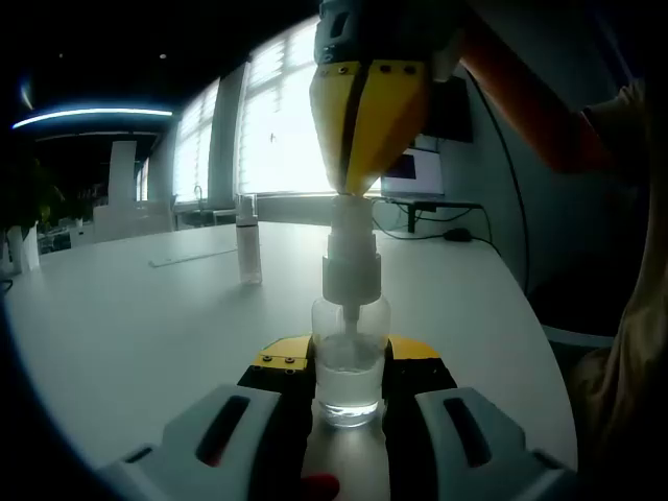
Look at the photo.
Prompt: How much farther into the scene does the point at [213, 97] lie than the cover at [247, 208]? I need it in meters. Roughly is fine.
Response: About 2.0m further away.

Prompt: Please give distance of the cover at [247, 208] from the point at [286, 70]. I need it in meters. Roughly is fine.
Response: 2.1m

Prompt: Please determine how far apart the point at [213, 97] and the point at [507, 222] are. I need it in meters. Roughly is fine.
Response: Looks like 3.6m.

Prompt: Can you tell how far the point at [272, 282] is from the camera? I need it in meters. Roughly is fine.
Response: 0.3m, roughly.

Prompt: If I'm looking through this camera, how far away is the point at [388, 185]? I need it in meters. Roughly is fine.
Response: I'd estimate 0.9m.

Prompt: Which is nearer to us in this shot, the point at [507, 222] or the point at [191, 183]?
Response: Going with the point at [507, 222].

